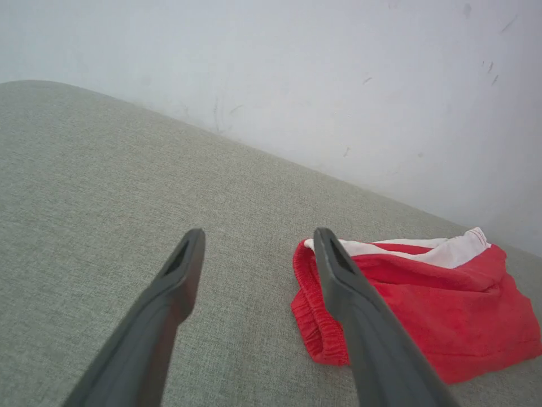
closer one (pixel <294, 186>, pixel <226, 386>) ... pixel <226, 386>
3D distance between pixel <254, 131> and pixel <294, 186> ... 24.7 centimeters
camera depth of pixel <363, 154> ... 54.6 centimeters
